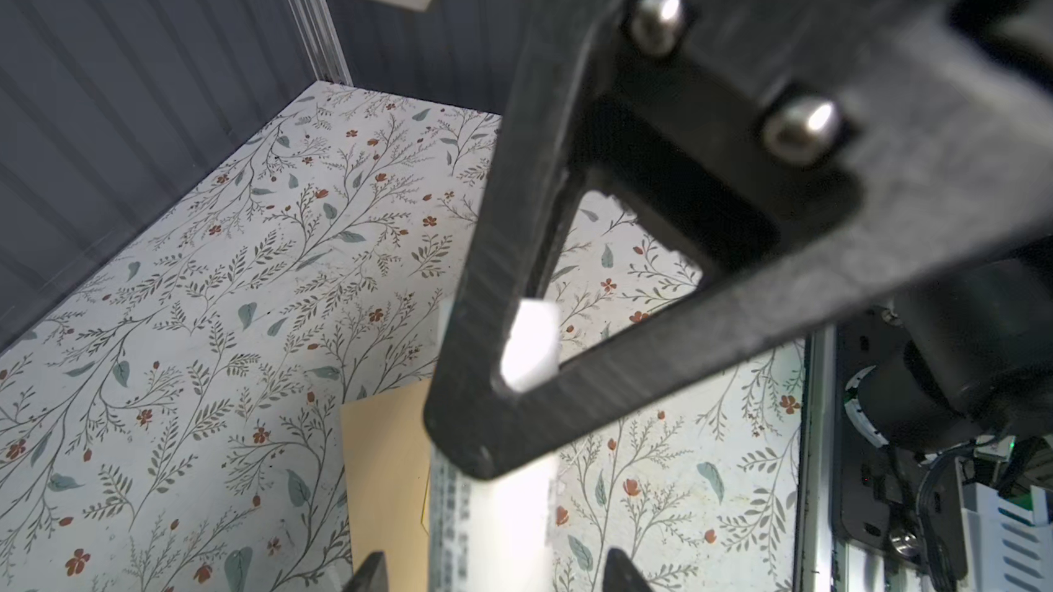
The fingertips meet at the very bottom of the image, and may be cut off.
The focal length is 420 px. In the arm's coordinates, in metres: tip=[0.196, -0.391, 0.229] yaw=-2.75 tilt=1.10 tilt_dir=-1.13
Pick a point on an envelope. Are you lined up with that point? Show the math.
Envelope: at (383, 472)
Where the gripper would land if it went straight down: (489, 577)
Offset right in the image: about -0.101 m
Offset up in the image: about 0.098 m
Image right, in the arm's axes = (cos(yaw), sin(yaw)) = (cos(-2.75), sin(-2.75)) = (-0.924, -0.382)
Image up, in the arm's axes = (-sin(yaw), cos(yaw)) = (0.382, -0.924)
Move = offset right * image right + offset up * image up = -0.101 * (-0.924, -0.382) + 0.098 * (0.382, -0.924) = (0.131, -0.052) m
Goal = tip + move = (0.196, -0.391) + (0.131, -0.052) = (0.327, -0.443) m
Distance to move = sqrt(0.131^2 + (-0.052)^2) = 0.141 m
Lined up (within 0.02 m)? 0.141 >= 0.02, so no
